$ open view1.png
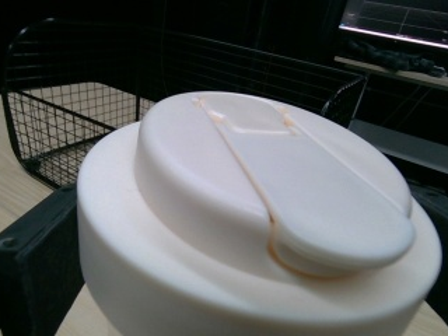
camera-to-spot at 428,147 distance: 1.80m
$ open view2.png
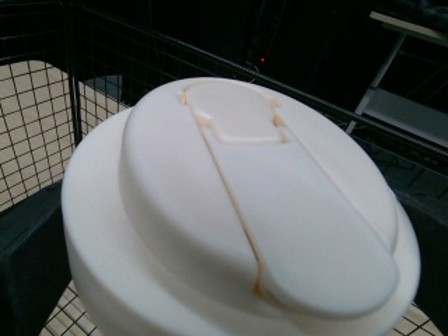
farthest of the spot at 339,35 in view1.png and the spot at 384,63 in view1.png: The spot at 339,35 in view1.png
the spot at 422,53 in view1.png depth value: 1.61m
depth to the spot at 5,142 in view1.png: 0.41m
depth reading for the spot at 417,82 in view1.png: 1.34m
